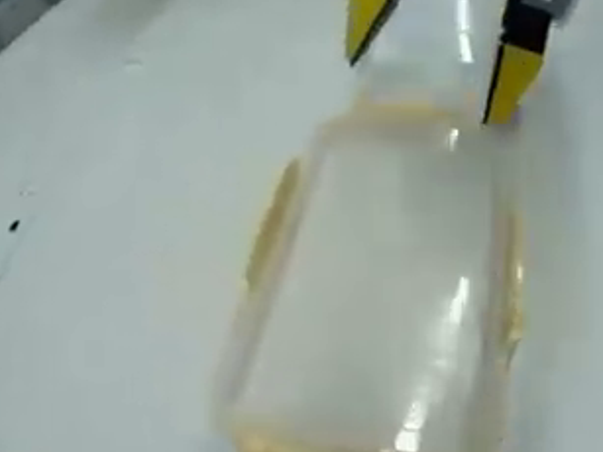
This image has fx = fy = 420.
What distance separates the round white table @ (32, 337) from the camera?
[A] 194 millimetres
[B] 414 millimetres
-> A
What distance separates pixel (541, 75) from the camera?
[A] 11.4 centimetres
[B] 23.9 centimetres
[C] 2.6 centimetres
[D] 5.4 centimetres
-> B
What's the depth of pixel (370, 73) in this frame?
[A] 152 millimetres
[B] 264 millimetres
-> B
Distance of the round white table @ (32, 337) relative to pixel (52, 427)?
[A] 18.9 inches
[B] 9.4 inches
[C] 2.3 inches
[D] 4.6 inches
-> C
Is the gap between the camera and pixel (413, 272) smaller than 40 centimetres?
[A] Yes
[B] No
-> A
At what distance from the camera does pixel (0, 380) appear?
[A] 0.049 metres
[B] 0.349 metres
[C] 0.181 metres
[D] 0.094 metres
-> C
